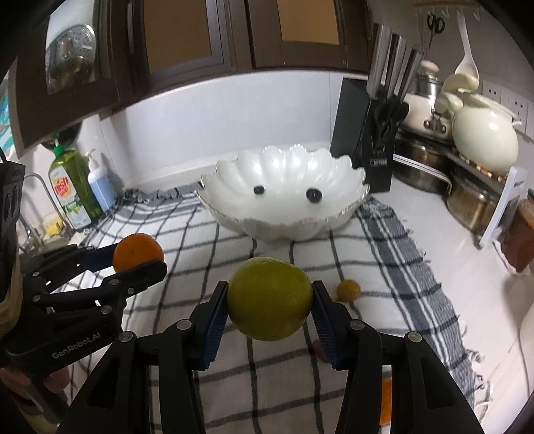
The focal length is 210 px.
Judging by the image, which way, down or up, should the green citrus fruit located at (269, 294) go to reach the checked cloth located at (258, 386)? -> down
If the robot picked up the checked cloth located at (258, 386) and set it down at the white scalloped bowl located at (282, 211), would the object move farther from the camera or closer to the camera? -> farther
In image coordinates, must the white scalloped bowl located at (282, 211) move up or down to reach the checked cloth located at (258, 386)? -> down
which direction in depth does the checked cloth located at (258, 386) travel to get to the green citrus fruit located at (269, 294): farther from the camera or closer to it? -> closer
